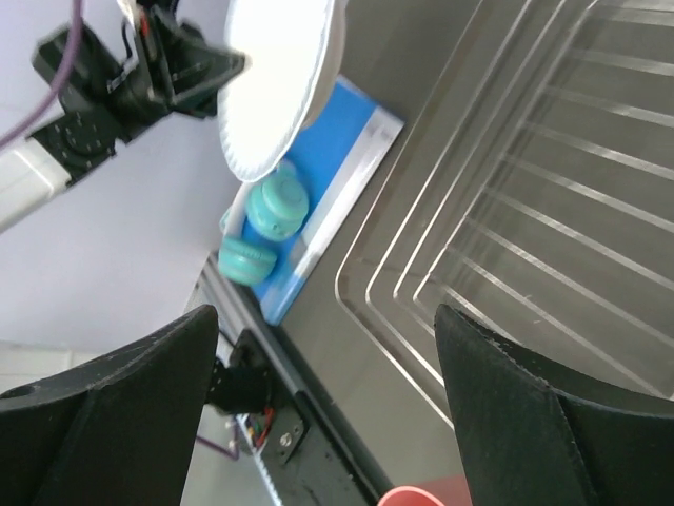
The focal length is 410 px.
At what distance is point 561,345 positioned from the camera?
309 millimetres

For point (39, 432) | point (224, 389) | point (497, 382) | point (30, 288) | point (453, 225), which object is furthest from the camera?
point (30, 288)

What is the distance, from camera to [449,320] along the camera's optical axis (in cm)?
13.3

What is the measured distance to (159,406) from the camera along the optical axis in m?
0.10

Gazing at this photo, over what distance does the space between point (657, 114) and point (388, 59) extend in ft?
0.99

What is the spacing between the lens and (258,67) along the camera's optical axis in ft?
1.21

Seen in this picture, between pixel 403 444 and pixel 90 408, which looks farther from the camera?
pixel 403 444

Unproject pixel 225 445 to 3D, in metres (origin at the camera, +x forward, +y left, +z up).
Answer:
(0.625, 0.169, -0.288)

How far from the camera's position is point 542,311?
0.32 m

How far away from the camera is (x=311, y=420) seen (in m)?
0.49

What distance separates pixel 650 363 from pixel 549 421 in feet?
0.86

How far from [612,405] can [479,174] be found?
0.35m

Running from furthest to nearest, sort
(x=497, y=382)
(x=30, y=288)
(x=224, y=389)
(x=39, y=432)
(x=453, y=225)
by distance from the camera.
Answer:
(x=30, y=288), (x=224, y=389), (x=453, y=225), (x=497, y=382), (x=39, y=432)

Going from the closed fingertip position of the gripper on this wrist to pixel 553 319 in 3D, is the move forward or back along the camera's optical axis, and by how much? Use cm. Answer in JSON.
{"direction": "forward", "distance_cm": 16.7}

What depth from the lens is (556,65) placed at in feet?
1.14

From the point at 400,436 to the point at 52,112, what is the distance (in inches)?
23.17

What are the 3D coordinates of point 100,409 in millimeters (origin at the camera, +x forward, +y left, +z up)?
(74, 43, -28)

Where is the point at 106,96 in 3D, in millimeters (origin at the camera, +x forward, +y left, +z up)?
(420, 237, 165)

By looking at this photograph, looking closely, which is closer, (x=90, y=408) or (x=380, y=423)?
(x=90, y=408)

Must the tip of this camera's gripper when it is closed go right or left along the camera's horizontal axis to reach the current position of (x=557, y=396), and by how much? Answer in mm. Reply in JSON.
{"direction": "right", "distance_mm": 42}

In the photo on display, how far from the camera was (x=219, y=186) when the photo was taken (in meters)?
0.72

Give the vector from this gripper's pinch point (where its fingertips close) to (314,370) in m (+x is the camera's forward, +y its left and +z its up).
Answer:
(0.360, 0.024, -0.120)

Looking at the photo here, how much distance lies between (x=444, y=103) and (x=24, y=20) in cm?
50.3

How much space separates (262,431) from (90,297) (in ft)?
1.30

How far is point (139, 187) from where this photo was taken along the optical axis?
65.3 cm

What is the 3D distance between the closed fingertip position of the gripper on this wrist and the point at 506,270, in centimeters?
25.0

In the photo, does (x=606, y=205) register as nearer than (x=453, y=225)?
Yes
